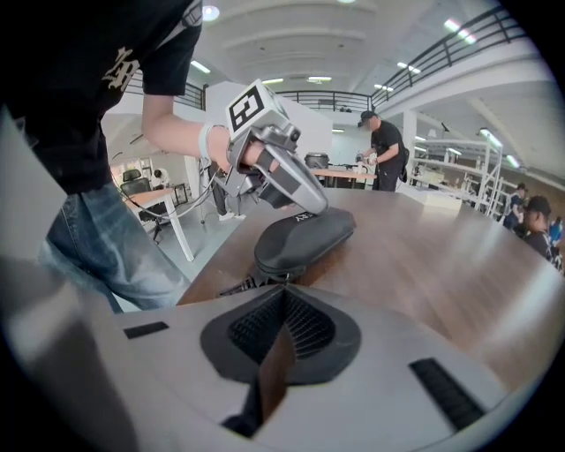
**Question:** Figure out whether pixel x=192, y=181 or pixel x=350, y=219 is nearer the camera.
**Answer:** pixel x=350, y=219

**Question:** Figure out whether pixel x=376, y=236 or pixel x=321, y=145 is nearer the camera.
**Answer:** pixel x=376, y=236

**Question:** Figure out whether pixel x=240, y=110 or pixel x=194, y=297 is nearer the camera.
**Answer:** pixel x=194, y=297

